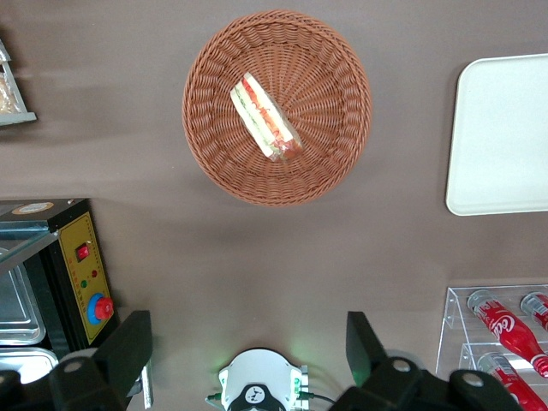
* **sensor-to-surface at (485, 296) distance (cm):** 66
* **range to the surface at (56, 245) (cm):** 54
* **measured distance the surface at (420, 155) to the surface at (532, 352) (cm):** 37
* **viewer distance to the surface at (420, 155) (cm):** 58
* **the surface at (38, 116) depth (from camera) (cm):** 58
* **the surface at (403, 170) depth (from camera) (cm):** 59
* **the surface at (532, 352) observed depth (cm):** 54
